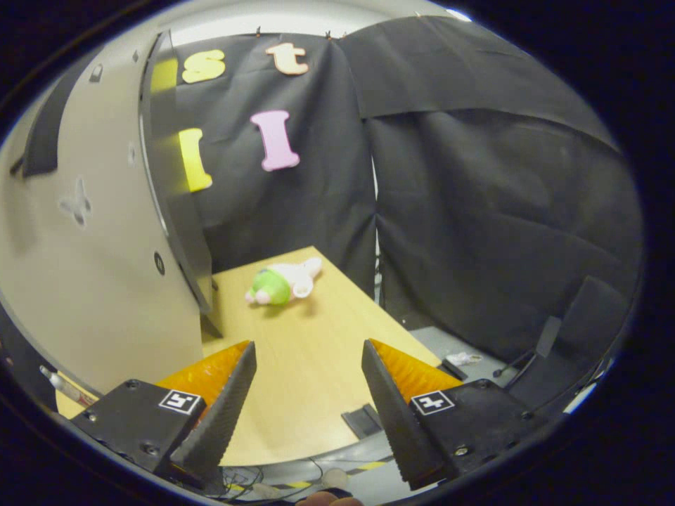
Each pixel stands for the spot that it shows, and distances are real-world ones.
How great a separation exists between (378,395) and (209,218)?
82.8 cm

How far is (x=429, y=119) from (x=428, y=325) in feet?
3.67

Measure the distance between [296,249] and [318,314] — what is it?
1.536ft

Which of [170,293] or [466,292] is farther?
[466,292]

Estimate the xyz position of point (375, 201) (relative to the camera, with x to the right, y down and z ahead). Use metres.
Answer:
(0.179, -0.271, 1.016)

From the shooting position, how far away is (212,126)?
632 millimetres

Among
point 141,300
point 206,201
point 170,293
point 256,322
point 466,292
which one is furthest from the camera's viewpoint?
point 466,292

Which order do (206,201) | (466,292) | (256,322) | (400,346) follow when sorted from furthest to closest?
(466,292), (206,201), (256,322), (400,346)

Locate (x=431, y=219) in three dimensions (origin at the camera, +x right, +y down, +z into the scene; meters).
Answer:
(0.382, -0.152, 0.846)

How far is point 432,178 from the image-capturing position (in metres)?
0.76

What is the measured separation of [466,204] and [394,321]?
0.56 meters

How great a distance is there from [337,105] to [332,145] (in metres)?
0.23

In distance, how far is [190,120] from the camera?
0.58 m

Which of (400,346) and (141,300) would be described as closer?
(141,300)

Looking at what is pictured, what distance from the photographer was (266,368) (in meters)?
0.39

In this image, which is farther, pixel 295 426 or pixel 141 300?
pixel 295 426

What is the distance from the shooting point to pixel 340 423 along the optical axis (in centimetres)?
27.6

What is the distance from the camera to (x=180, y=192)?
1.346ft

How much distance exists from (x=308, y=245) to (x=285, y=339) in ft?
1.83

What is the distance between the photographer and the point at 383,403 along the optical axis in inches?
3.64

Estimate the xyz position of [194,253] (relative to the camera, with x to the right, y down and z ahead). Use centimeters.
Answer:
(-31.2, -0.1, 42.2)

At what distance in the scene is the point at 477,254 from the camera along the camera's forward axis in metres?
0.74

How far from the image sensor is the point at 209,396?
2.75 inches
